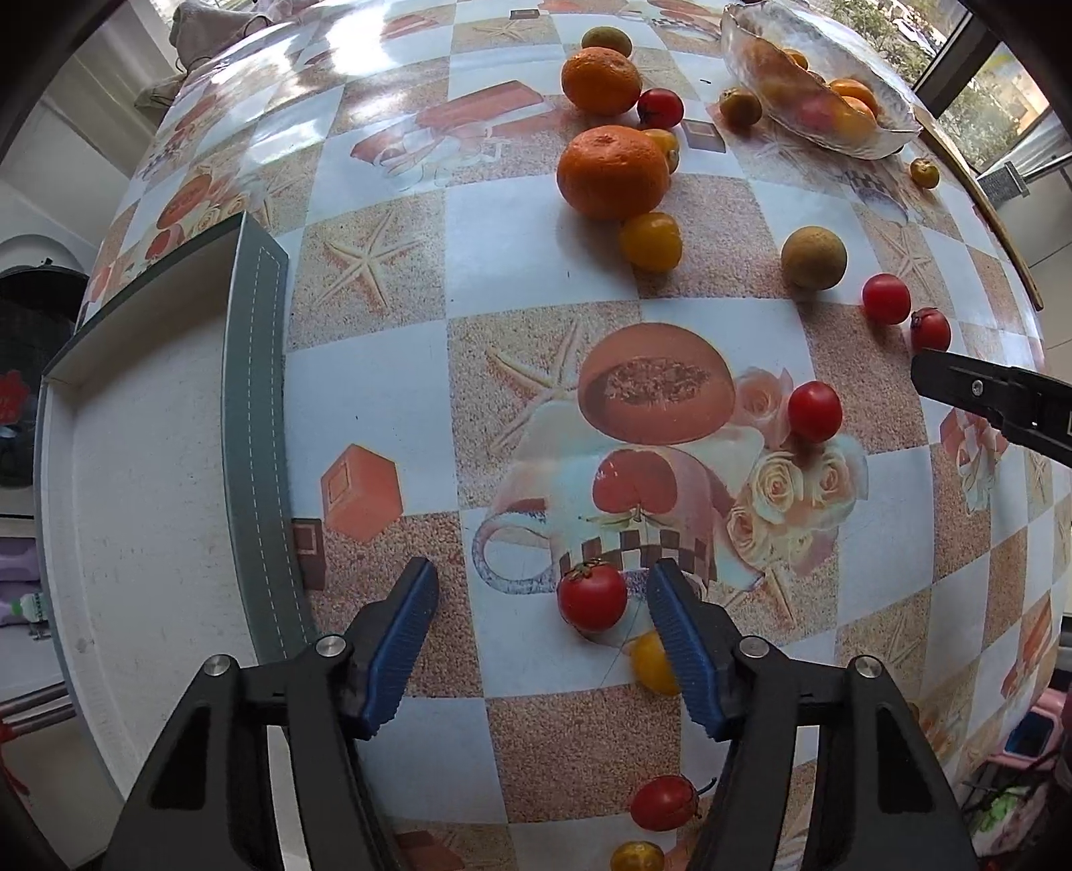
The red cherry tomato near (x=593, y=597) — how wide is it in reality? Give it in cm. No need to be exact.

It's about 2 cm across.

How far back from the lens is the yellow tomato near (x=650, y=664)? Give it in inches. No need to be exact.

Approximately 4 in.

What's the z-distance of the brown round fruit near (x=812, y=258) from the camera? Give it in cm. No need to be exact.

I'd estimate 11 cm.

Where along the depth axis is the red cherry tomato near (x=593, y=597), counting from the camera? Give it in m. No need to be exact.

Roughly 0.11 m from the viewpoint.

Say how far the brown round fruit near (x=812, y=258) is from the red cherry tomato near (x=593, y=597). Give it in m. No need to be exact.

Approximately 0.14 m.

